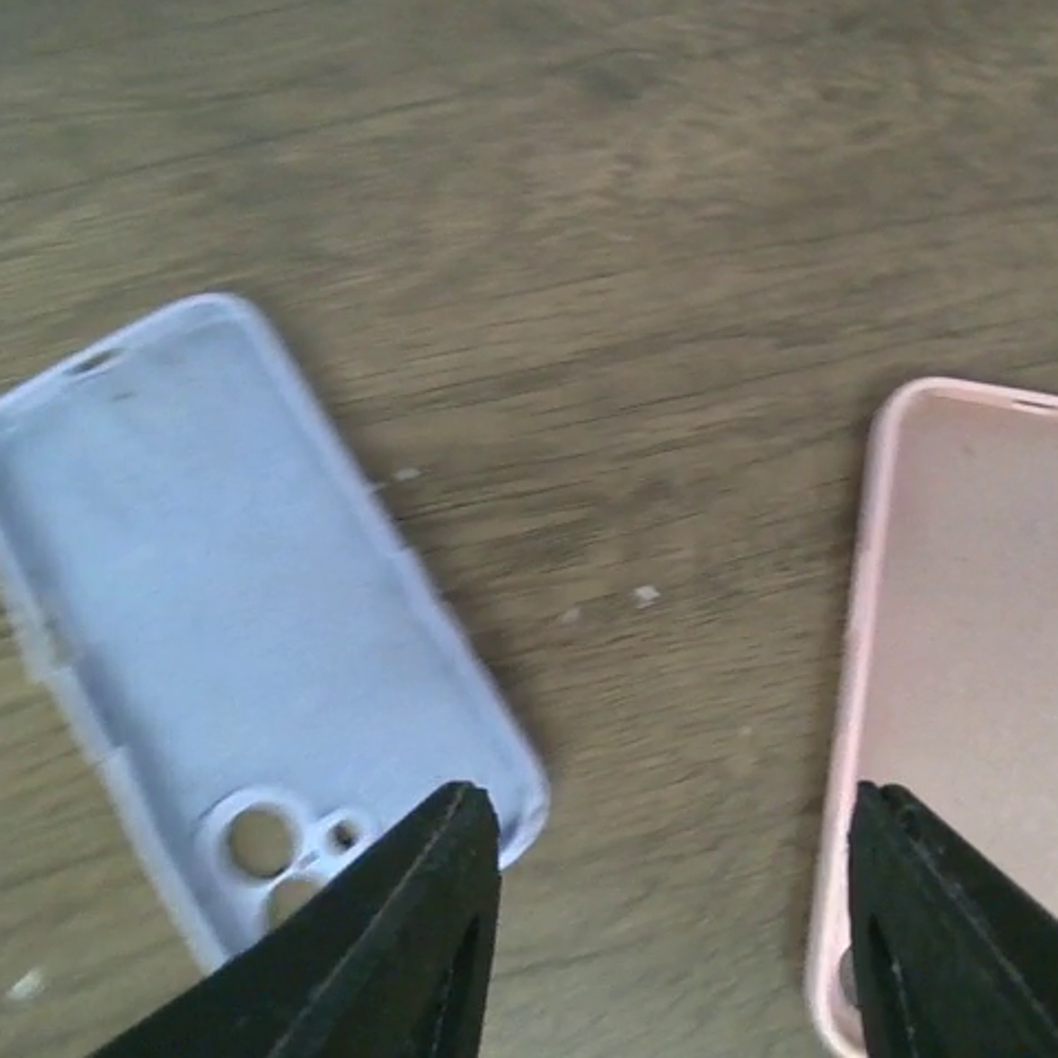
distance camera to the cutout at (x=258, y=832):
18.5 centimetres
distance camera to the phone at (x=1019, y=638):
20.3 centimetres
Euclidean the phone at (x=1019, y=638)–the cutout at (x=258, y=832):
17.8 centimetres
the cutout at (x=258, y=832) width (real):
1.5 centimetres
